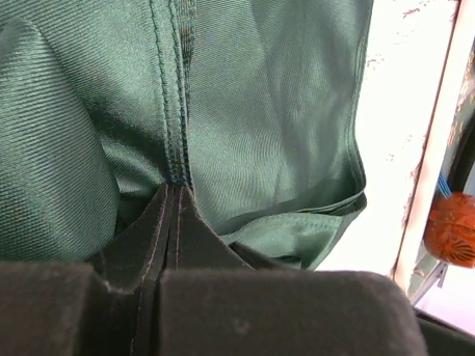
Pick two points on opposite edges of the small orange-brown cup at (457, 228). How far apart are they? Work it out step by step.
Physical span ≈ 7.9 cm
Edge pixels: (447, 262), (469, 195)
Span in the image = √((469 - 447)² + (262 - 195)²) = 71 px
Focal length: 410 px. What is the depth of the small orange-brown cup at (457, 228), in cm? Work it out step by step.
Distance from the camera = focal length · physical span / span in the image = 410 · 7.9 / 71 = 45.6 cm
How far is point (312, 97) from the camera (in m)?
0.216
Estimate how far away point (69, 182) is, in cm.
11.0
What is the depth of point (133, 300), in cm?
4.9
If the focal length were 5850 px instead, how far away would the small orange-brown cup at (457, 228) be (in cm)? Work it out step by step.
Distance from the camera = focal length · physical span / span in the image = 5850 · 7.9 / 71 = 650.9 cm
